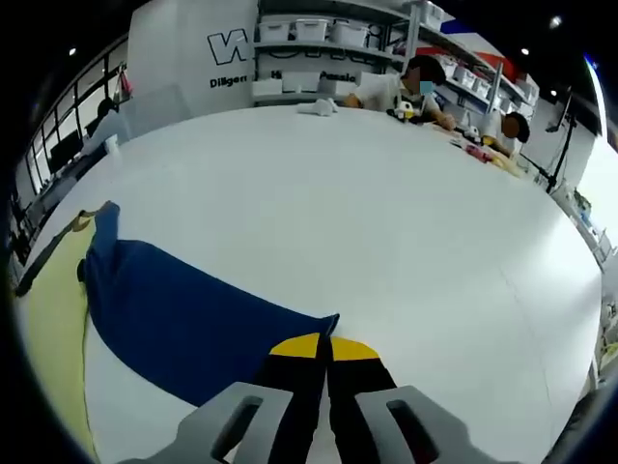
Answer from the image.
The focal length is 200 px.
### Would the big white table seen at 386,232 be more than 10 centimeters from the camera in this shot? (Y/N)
Y

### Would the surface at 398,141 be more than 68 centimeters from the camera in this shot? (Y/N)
N

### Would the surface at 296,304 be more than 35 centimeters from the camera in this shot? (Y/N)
N

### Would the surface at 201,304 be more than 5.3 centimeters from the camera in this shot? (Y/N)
Y

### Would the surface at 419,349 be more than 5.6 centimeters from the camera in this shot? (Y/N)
Y

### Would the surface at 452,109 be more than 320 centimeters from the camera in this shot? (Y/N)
N

